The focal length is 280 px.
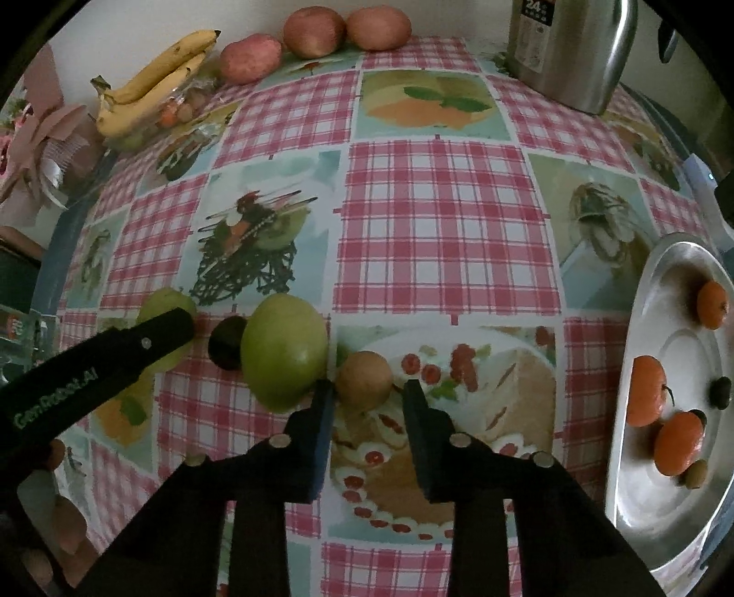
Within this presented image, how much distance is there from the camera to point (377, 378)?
4.74 inches

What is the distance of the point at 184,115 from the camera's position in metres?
0.230

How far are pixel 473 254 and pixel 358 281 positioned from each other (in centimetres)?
6.4

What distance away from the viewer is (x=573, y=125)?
15.4 cm

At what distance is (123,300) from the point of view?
18.0 cm

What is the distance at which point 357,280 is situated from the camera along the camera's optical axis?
148 mm

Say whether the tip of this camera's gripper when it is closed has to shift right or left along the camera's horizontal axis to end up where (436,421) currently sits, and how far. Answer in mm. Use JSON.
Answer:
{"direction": "right", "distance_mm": 23}

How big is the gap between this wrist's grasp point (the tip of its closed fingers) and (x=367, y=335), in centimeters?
2.9

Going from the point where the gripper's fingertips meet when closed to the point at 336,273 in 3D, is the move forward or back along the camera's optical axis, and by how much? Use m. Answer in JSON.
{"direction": "forward", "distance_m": 0.022}

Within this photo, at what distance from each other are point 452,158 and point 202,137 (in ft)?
0.823

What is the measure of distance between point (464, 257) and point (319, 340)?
0.086 metres

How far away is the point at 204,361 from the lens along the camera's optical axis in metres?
0.152

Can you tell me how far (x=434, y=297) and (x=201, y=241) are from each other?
16.5 centimetres

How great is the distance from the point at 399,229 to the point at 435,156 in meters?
0.064

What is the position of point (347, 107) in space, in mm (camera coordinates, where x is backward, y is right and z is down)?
(-186, -15, -171)

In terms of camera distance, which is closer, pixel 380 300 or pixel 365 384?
pixel 365 384

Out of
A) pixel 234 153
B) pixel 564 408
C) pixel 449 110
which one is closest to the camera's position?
pixel 564 408

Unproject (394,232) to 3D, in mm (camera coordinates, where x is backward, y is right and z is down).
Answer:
(-151, 16, -46)

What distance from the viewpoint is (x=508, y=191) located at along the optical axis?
14.7cm

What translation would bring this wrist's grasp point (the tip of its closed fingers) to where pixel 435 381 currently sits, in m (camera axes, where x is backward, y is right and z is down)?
(0.000, 0.032, -0.005)

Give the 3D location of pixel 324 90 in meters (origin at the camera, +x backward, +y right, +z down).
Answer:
(-0.199, -0.038, -0.210)

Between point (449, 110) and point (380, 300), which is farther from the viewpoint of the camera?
point (449, 110)

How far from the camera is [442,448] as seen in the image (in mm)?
76

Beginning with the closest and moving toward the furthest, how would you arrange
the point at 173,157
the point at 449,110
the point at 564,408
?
the point at 564,408 → the point at 449,110 → the point at 173,157

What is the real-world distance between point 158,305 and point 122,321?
9.8cm

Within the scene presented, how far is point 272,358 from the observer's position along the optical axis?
110 millimetres

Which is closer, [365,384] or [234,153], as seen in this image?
[365,384]
